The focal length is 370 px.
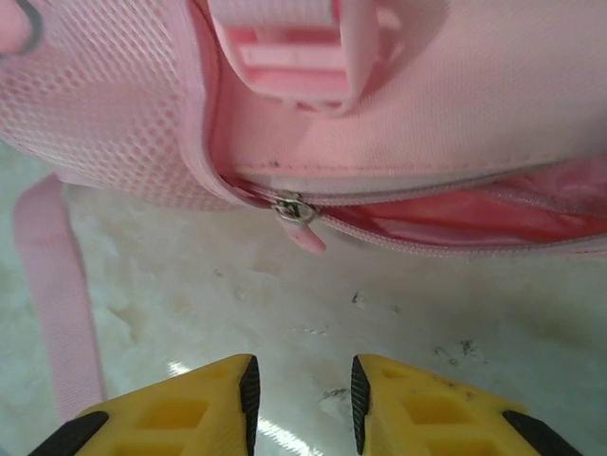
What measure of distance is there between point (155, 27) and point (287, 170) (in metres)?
0.048

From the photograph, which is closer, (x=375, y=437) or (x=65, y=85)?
(x=375, y=437)

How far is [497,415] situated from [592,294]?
0.344 feet

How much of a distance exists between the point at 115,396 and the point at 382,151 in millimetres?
169

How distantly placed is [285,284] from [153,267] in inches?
2.81

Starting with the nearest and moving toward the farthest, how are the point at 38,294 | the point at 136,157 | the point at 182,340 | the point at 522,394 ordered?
the point at 136,157
the point at 522,394
the point at 182,340
the point at 38,294

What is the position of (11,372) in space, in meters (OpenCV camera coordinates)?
(-0.154, 0.074, 0.194)

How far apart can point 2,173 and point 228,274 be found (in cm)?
18.1

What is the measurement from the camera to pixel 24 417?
0.606ft

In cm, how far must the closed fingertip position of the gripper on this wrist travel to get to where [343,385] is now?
6.4

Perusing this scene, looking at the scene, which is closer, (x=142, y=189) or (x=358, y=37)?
(x=358, y=37)

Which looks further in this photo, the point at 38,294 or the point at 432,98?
the point at 38,294

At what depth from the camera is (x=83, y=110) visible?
4.00 inches

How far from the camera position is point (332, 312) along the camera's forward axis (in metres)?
0.159

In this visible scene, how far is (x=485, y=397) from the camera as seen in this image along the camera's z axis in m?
0.068

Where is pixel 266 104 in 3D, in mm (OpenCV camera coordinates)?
(-10, -33, 95)

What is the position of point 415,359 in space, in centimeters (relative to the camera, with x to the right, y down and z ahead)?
(4.4, 5.0, 14.5)

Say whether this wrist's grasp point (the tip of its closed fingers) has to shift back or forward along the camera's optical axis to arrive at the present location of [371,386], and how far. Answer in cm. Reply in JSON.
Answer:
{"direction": "back", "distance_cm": 1.9}

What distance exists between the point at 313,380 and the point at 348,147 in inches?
4.05

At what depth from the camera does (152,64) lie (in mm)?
95

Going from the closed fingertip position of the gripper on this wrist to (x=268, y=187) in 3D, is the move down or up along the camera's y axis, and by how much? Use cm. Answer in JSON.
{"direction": "up", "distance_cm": 4.8}

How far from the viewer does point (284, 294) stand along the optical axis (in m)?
0.166

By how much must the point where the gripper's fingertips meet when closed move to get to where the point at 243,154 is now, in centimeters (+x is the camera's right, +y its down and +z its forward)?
(-1.7, -5.6, 0.8)

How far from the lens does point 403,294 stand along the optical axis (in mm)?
153

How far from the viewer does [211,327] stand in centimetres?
17.1

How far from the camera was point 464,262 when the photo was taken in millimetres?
150

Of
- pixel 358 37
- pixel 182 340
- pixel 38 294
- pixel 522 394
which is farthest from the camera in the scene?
pixel 38 294
